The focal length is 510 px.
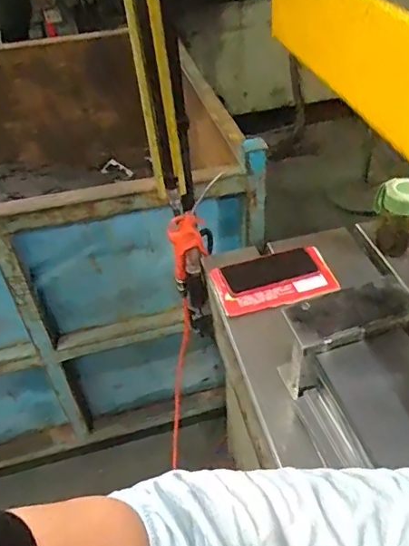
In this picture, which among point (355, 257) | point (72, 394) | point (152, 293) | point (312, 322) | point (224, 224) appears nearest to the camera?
point (312, 322)

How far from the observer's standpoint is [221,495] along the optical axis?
30.6 centimetres

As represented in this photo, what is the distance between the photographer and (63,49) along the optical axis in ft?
5.773

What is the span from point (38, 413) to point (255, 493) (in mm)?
1394

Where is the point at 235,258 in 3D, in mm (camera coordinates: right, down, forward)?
(57, -26, 931)

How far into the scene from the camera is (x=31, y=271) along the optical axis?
1.192 metres

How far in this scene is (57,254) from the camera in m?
1.176

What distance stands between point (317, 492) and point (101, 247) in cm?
96.6

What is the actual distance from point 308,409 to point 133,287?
763 millimetres

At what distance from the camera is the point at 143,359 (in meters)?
1.519

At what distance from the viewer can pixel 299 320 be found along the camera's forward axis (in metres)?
0.624

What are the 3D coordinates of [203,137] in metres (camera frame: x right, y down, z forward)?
(-0.002, -0.351, 1.329)

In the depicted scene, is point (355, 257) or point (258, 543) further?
point (355, 257)

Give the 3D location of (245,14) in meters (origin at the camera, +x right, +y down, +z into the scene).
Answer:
(0.213, -1.338, 2.675)

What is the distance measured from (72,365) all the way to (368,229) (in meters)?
0.900

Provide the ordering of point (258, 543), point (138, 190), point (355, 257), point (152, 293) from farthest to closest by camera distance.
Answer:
point (152, 293), point (138, 190), point (355, 257), point (258, 543)

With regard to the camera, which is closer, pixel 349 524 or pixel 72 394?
pixel 349 524

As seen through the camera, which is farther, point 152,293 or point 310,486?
point 152,293

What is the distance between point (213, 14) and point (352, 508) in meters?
2.710

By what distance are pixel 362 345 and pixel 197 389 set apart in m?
1.163

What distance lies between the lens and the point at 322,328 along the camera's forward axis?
0.627 m

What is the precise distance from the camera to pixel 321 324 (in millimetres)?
628

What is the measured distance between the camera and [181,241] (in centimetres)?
95.0
